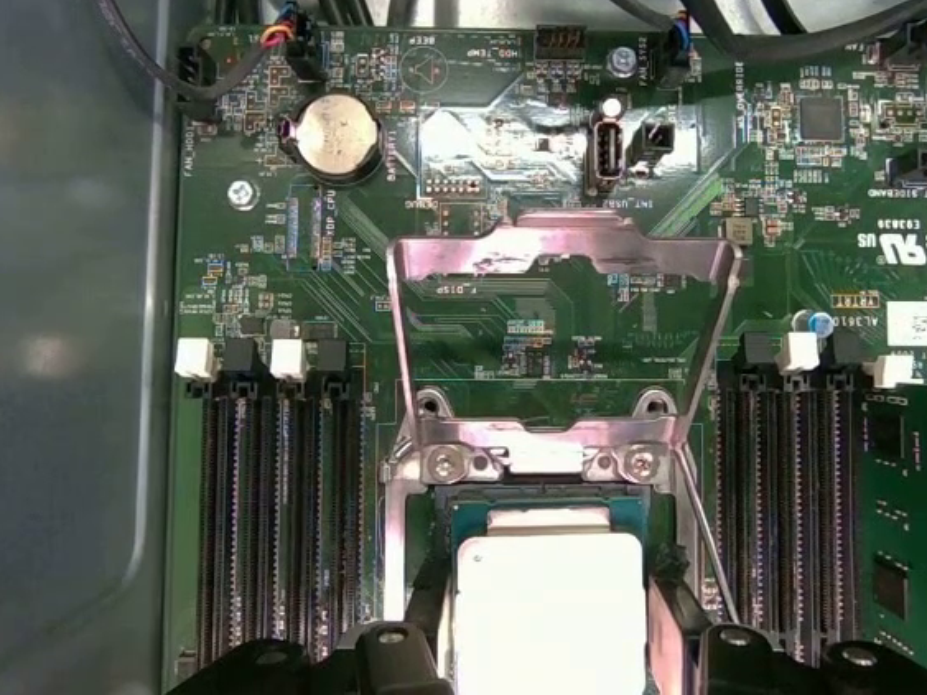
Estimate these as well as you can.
Right or left: which direction should I push the green motherboard located at (792, 160) to close its gap with the photo's centre line? Left
If a pan meant to centre the green motherboard located at (792, 160) went the right way but far too far, which edge of the view would the green motherboard located at (792, 160) drift toward, left or right? Left
Does the chip located at (819, 111) lie within pixel columns width / 2 to width? Yes
